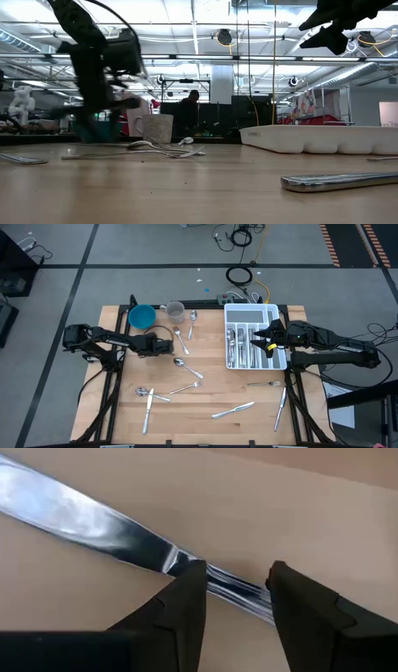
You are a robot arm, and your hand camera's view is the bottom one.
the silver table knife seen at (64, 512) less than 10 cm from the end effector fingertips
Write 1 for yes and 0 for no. 1
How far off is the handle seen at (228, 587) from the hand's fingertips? ~0.5 cm.
